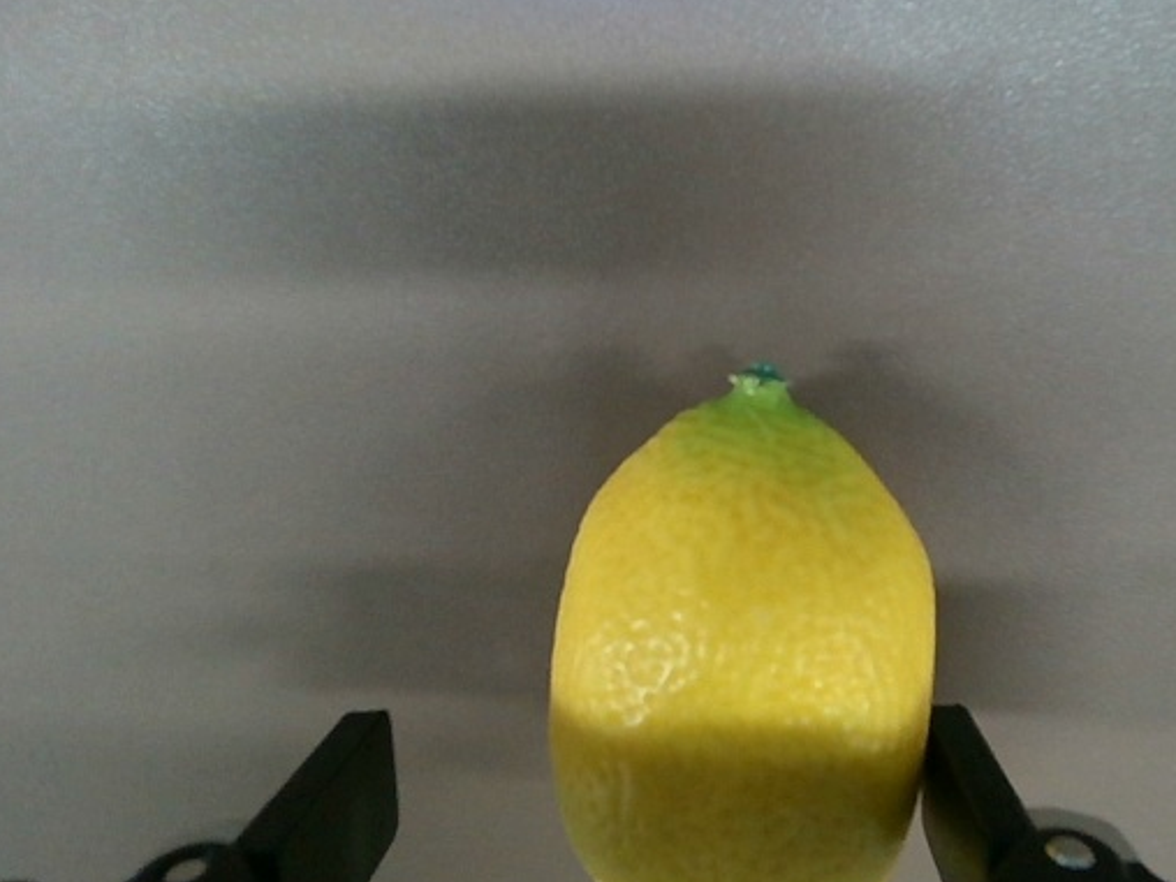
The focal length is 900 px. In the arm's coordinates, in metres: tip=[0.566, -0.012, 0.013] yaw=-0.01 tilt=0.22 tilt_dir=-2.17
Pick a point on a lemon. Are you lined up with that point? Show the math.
Lemon: at (741, 647)
Where the gripper would land: (659, 720)
Offset right in the picture ≈ 0.018 m
Offset up in the picture ≈ 0.037 m
Picture right, in the arm's axes = (cos(yaw), sin(yaw)) = (cos(-0.01), sin(-0.01)) = (1.000, -0.010)
Picture up, in the arm's axes = (-sin(yaw), cos(yaw)) = (0.010, 1.000)
Move = offset right × picture right + offset up × picture up = 0.018 × (1.000, -0.010) + 0.037 × (0.010, 1.000) = (0.018, 0.037) m
Goal = tip + move = (0.566, -0.012) + (0.018, 0.037) = (0.584, 0.025) m
Distance to move = √(0.018² + 0.037²) = 0.041 m
Lined up (within 0.02 m)? 0.041 ≥ 0.02, so no
